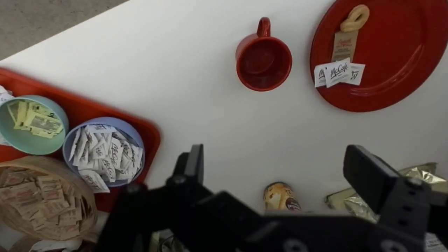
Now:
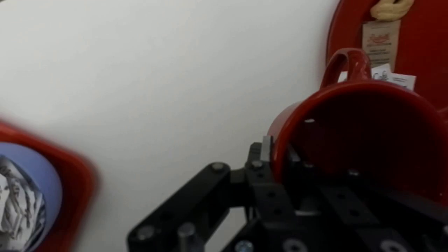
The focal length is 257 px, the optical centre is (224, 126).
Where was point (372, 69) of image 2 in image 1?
[338, 62]
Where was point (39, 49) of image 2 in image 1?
[118, 53]
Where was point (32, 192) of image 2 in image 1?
[136, 148]
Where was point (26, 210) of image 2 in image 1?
[132, 157]
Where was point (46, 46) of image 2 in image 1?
[123, 51]
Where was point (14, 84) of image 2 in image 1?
[101, 77]
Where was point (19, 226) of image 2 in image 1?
[128, 167]
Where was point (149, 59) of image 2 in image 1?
[195, 58]
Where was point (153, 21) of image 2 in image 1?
[197, 32]
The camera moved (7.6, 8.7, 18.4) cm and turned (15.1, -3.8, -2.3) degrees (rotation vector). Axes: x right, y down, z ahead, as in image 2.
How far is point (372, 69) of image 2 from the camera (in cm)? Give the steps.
Match in image 1: (338, 62)
Lens distortion: small
Corrected for the turn = (338, 62) rotated by (-15.1, 3.8, 2.3) degrees = (357, 135)
Disparity in y = 135 − 69 = 66 px
Pixels from centre = 135 − 126 = 9 px
Depth = (focal length × move down − pixels from centre × move ahead) / disparity = (257 × 8.7 − 9 × 18.4) / 66 = (2235.9 − 165.6) / 66 = 2070.3 / 66 = 31.4 cm
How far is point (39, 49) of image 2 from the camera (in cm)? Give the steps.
Match in image 1: (118, 53)
Lens distortion: small
Corrected for the turn = (118, 53) rotated by (-15.1, 3.8, 2.3) degrees = (143, 120)
Disparity in x = 143 − 39 = 104 px
Pixels from centre = 143 − 224 = -81 px
Depth = (focal length × move right − pixels from centre × move ahead) / disparity = (257 × 7.6 − (-81) × 18.4) / 104 = (1953.2 − (-1490.4)) / 104 = 3443.6 / 104 = 33.1 cm
